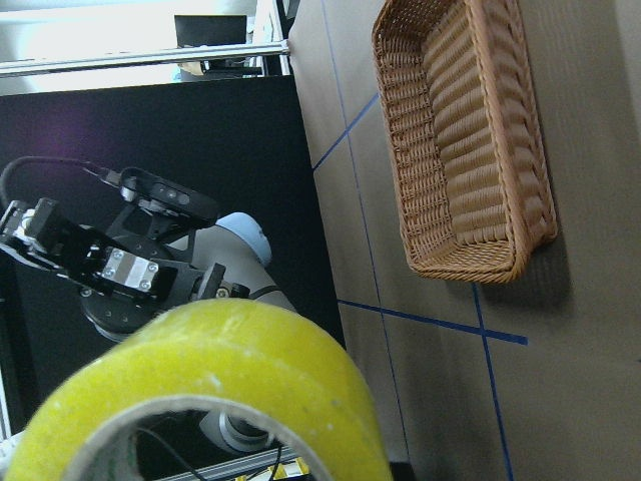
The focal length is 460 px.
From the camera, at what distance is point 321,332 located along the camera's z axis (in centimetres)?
14.3

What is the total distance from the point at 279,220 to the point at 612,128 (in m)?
1.103

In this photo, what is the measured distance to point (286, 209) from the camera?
141.1cm

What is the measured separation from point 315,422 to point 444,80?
543 millimetres

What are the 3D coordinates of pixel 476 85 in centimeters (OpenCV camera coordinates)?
(17.1, -16.9, 51.1)

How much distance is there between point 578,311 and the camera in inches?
17.02

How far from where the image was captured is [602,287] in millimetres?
399

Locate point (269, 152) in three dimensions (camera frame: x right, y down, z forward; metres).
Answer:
(-0.159, -0.264, 1.417)

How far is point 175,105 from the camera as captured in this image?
1.382 meters

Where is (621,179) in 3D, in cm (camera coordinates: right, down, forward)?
(23.5, -4.6, 36.2)

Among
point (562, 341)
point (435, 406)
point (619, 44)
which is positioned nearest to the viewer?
point (619, 44)

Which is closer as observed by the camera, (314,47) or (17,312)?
(314,47)

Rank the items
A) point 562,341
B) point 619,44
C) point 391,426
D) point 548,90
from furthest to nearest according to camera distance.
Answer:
point 391,426 → point 562,341 → point 548,90 → point 619,44

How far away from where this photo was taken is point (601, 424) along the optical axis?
1.409 feet

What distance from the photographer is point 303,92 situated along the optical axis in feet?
4.438

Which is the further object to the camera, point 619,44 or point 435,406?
point 435,406

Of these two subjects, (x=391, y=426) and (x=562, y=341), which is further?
(x=391, y=426)

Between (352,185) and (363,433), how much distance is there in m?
0.957

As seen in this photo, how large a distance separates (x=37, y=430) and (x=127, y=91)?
1.434 meters

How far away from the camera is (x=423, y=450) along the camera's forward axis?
897 mm

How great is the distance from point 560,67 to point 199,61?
117.9 centimetres

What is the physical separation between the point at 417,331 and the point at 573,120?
50.8cm

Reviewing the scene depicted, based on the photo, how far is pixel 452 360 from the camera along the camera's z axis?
2.330ft
